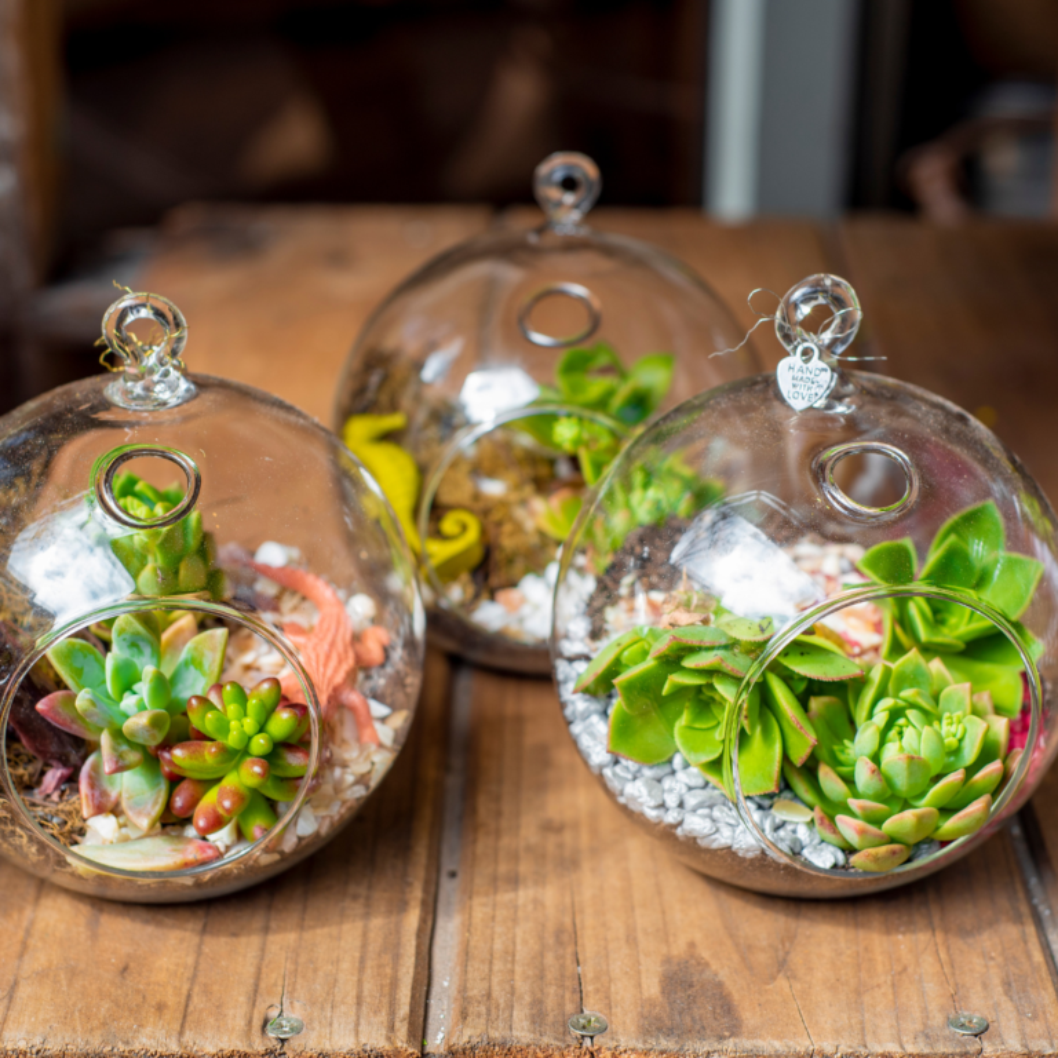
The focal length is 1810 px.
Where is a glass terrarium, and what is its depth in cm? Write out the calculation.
Position in the image: (521, 401)
Edges: (430, 633), (595, 170)
Apparent span = sqrt((595 - 430)^2 + (633 - 170)^2) = 492 px
Real span ≈ 12.8 cm
Depth = focal length * real span / apparent span = 1810 * 12.8 / 492 = 47.1 cm
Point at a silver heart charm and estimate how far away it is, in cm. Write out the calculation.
Position in the image: (805, 378)
Edges: (801, 411), (807, 342)
Apparent span = sqrt((807 - 801)^2 + (411 - 342)^2) = 69 px
Real span ≈ 1.5 cm
Depth = focal length * real span / apparent span = 1810 * 1.5 / 69 = 39.3 cm
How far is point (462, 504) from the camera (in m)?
0.47
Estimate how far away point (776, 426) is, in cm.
38.7
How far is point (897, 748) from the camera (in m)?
0.37
